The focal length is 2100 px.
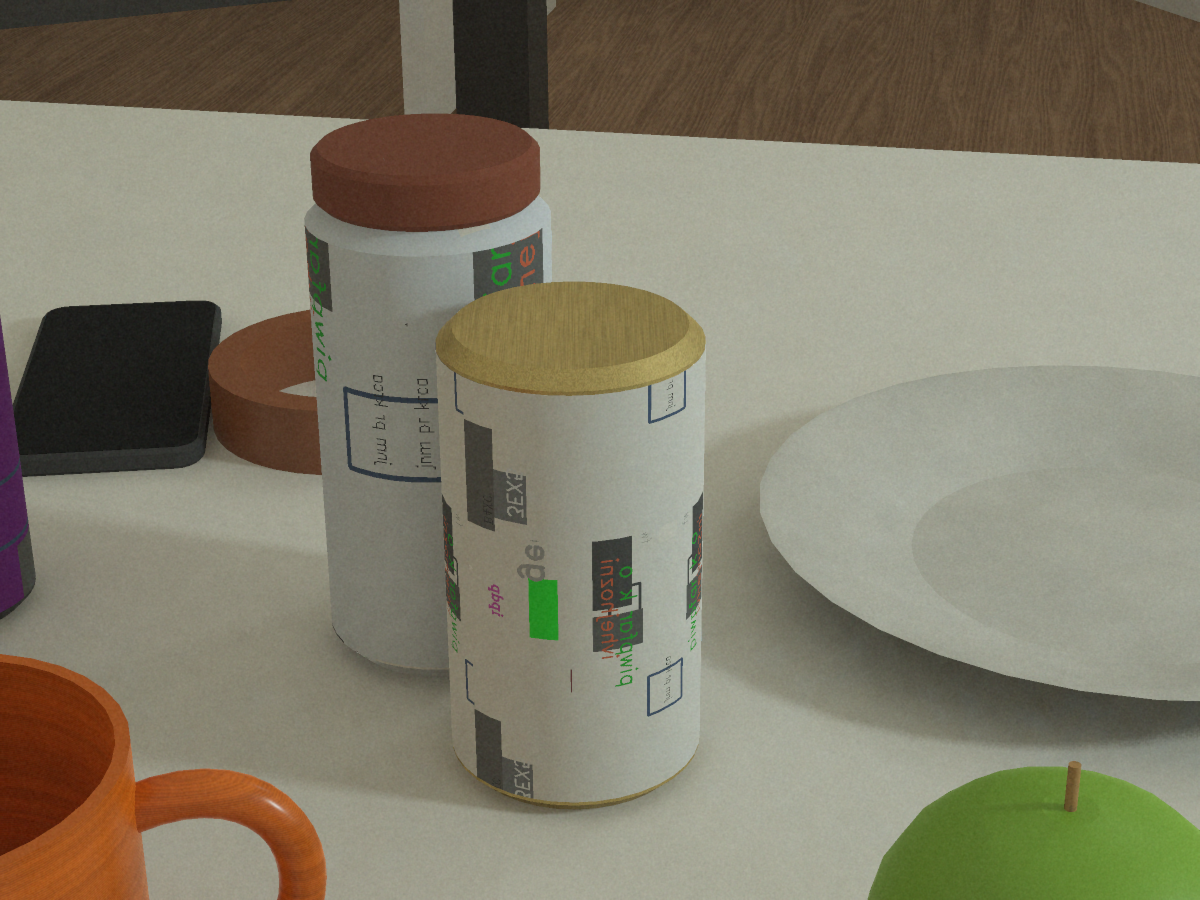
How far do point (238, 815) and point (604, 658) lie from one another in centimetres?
11.8

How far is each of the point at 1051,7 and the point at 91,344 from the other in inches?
133.11

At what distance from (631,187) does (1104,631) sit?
0.452m

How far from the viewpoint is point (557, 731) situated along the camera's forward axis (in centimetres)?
52.2

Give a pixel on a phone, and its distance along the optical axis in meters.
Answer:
[117,388], 0.765 meters

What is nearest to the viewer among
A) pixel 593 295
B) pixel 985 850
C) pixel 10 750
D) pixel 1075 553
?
pixel 985 850

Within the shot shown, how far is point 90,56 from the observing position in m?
3.638

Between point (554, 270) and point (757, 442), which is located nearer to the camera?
point (757, 442)

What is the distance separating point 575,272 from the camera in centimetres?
89.7

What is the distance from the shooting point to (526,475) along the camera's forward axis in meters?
0.494

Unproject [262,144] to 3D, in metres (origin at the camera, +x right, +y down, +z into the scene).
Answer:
(-0.172, -0.156, 1.071)

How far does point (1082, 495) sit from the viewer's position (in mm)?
689

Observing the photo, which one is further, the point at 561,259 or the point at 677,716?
the point at 561,259

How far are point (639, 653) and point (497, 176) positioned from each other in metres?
0.127

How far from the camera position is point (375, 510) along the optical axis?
571 mm

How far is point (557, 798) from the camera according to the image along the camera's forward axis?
53.0 centimetres

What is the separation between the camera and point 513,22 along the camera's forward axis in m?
2.161

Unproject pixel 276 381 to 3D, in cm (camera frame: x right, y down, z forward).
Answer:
(-12.0, -2.5, 78.0)
